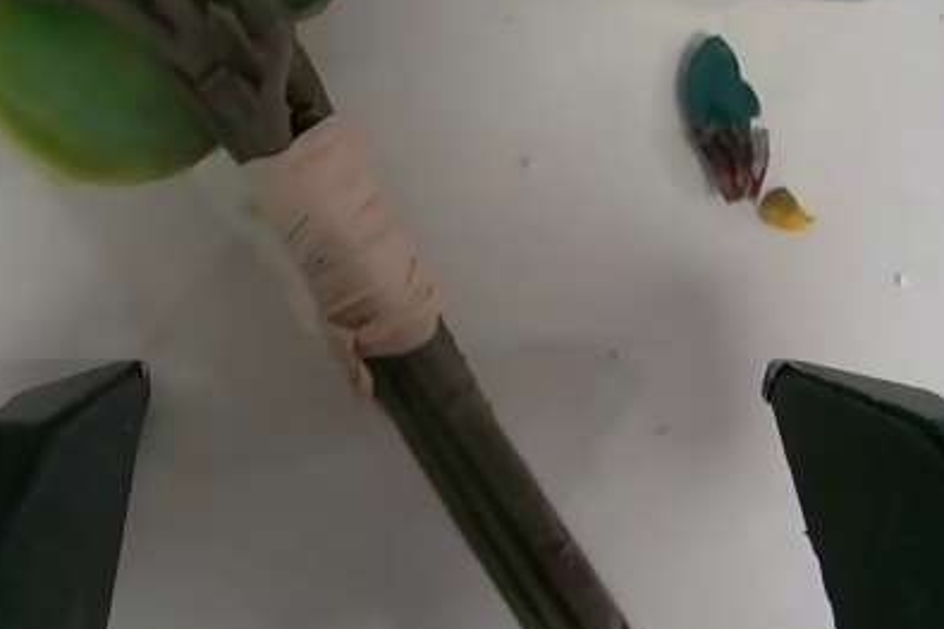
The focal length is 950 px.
Q1. To get to the pale tape binding, what vertical direction in the photo does the small leaf fragment need to move in?
A: up
B: down
A1. B: down

Q2. To get to the pale tape binding in this view, which way must the small leaf fragment slide, left or right?
A: left
B: right
A2. A: left

